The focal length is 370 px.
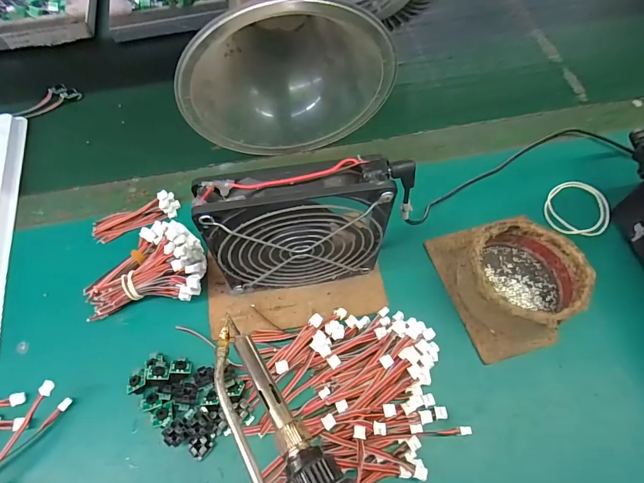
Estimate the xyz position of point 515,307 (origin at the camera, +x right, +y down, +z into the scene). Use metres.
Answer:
(0.132, 0.046, 0.263)

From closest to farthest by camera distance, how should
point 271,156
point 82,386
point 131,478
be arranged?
point 131,478 → point 82,386 → point 271,156

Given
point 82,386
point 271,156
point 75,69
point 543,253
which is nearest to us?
point 82,386

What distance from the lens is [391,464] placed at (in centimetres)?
24.8

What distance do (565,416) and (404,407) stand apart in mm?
115

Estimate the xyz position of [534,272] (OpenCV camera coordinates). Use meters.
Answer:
(0.177, 0.026, 0.321)

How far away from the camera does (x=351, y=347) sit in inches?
10.93

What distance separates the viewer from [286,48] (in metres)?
0.361

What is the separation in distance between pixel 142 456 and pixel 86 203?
0.237 metres

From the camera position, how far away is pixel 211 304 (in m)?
0.305

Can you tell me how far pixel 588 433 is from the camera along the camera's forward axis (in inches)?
10.40

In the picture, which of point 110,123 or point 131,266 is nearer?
point 131,266

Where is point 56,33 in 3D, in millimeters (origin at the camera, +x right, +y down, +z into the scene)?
(-343, -268, 468)

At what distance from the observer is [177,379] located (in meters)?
0.267

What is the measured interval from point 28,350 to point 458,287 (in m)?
0.349

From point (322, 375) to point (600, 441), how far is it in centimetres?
19.3

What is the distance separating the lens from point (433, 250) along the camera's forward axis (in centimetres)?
33.1

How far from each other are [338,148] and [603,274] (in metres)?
0.260

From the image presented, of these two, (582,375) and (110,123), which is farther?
(110,123)

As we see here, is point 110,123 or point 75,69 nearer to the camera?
point 110,123

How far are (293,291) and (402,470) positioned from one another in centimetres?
14.7

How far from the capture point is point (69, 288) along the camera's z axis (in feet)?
1.030

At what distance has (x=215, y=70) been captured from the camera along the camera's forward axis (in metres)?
0.305
